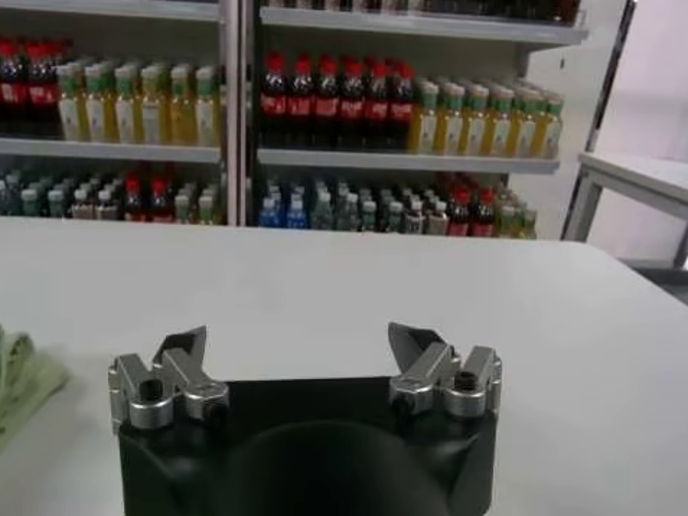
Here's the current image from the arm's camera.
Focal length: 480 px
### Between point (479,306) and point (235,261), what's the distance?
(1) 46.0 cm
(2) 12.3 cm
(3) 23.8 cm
3

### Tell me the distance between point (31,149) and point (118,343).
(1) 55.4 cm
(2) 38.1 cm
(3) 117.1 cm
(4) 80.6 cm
3

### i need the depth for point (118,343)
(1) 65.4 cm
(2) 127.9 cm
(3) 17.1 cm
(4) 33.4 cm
4

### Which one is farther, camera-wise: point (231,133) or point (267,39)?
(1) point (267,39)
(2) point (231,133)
1

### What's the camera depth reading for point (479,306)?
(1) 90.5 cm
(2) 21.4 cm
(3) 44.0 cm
3

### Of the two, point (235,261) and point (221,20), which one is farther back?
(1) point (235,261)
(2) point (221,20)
2

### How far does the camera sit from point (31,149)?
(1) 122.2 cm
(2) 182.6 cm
1

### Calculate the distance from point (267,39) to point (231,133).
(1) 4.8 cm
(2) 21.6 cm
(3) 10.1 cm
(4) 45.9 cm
4

